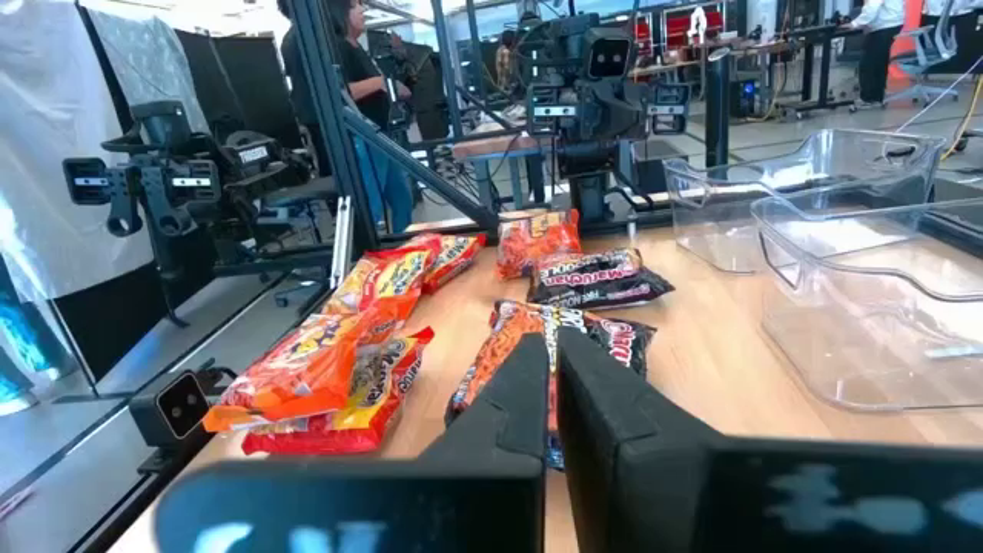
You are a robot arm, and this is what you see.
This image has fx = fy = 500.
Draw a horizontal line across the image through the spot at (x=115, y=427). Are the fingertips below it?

No.

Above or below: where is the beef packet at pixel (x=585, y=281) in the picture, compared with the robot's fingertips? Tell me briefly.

The beef packet at pixel (x=585, y=281) appears above the robot's fingertips in the picture.

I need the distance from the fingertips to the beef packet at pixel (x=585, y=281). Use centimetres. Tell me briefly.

Roughly 41.0 centimeters.

